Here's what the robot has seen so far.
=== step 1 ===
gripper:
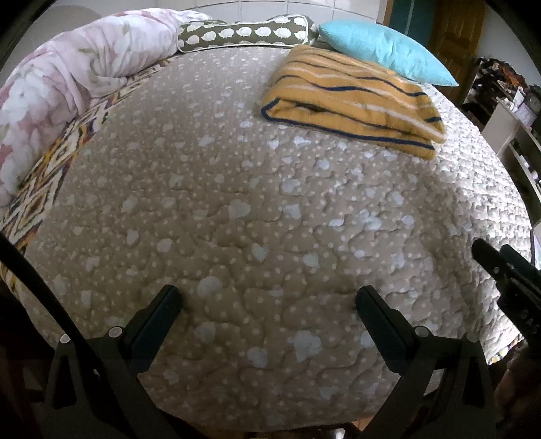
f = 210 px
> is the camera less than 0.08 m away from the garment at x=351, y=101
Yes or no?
no
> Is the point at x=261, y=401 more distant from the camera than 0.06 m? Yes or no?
yes
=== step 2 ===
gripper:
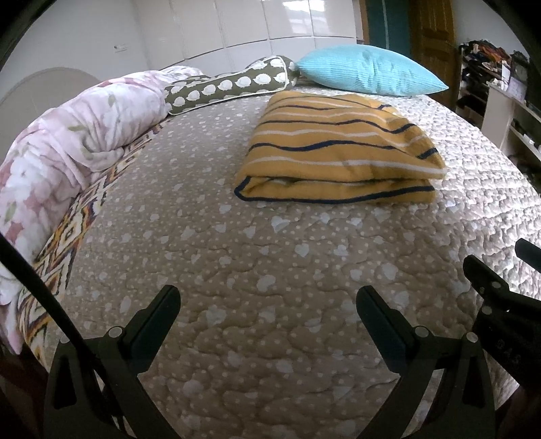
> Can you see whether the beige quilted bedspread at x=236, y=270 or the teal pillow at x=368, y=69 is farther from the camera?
the teal pillow
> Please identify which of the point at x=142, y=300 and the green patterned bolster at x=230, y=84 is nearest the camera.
the point at x=142, y=300
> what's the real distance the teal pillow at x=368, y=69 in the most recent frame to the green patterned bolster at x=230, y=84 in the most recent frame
0.373 m
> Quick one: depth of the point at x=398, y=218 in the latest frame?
0.165 m
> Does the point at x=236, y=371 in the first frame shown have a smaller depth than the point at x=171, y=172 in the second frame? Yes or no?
yes
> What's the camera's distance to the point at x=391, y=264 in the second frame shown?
0.140 m
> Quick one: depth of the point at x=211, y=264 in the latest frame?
0.172 m
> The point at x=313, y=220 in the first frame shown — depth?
0.142 m
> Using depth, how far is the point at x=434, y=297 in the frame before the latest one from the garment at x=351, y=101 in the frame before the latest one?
0.194 m
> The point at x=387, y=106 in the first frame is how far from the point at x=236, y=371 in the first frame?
0.259 m
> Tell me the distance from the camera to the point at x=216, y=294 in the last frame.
0.152 m
